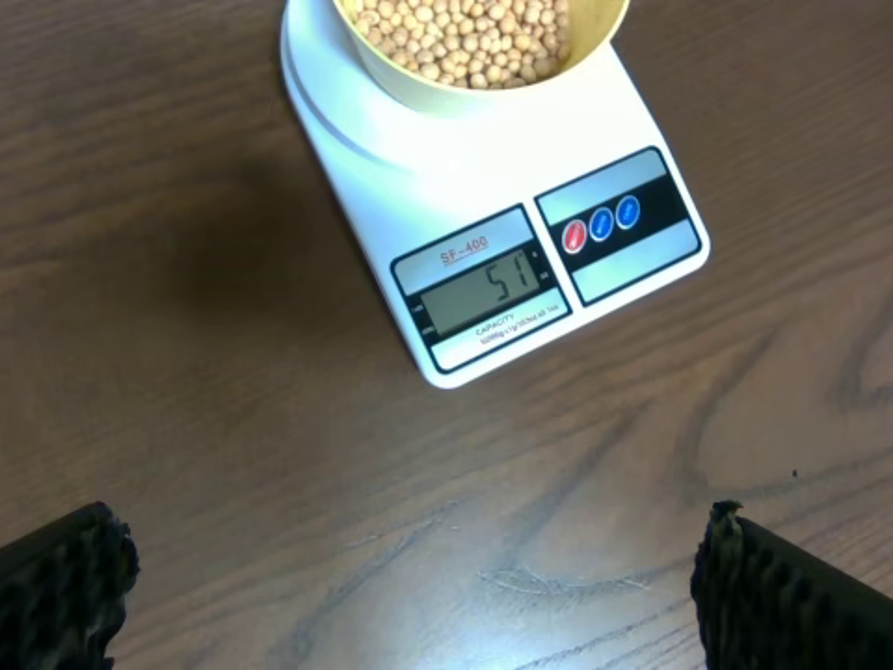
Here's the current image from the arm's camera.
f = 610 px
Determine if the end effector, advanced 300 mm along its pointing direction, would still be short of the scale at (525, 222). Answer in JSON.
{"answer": false}
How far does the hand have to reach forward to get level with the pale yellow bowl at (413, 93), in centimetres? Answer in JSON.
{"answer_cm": 18.0}
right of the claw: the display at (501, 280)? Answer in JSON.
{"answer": true}
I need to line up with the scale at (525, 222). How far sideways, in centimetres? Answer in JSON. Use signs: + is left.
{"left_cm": -4.7}
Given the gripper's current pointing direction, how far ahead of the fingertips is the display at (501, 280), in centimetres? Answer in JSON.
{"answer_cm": 18.4}
